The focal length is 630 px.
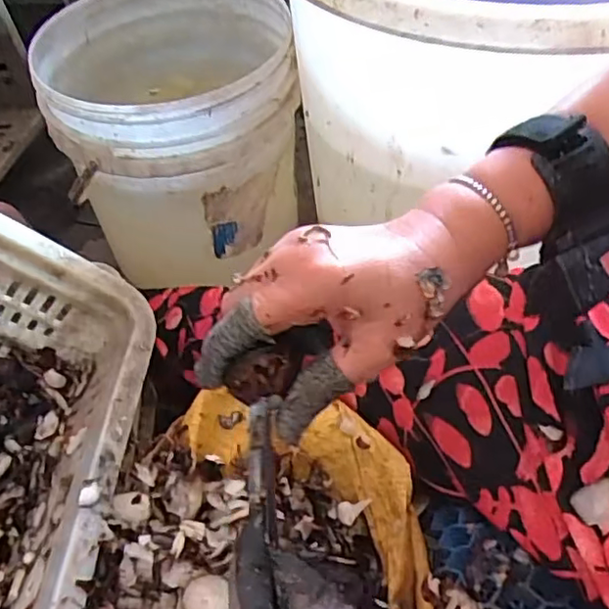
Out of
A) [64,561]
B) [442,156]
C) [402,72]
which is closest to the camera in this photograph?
[64,561]

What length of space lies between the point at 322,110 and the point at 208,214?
17.9cm

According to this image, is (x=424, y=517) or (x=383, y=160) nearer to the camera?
(x=424, y=517)

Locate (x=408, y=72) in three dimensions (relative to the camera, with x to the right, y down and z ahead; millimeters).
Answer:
(81, -179, 481)

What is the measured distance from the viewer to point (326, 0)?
0.473m

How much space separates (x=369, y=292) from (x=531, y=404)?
0.545 feet

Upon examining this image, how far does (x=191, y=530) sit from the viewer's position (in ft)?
1.330

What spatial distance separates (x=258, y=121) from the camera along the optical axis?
2.153 feet

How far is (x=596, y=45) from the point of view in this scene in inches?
16.38

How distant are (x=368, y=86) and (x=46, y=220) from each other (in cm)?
71.9

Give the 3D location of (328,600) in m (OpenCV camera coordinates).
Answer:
(0.010, 0.123, 0.266)

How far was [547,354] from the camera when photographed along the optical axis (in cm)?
40.3

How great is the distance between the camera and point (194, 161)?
64.4 cm

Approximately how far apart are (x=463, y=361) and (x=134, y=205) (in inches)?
17.38

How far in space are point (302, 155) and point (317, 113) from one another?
1.646 feet

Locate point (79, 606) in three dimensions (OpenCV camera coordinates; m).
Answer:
(-0.123, 0.166, 0.345)

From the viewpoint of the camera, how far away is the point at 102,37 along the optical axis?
2.625 ft

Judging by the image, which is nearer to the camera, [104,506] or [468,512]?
[104,506]

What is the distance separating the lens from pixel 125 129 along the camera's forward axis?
24.04 inches

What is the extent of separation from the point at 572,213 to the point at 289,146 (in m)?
0.474

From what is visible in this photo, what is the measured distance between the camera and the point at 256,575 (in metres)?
0.274

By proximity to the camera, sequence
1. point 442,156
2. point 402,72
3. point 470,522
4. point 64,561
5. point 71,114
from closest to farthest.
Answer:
point 64,561
point 470,522
point 402,72
point 442,156
point 71,114

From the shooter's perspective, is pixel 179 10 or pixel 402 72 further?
pixel 179 10
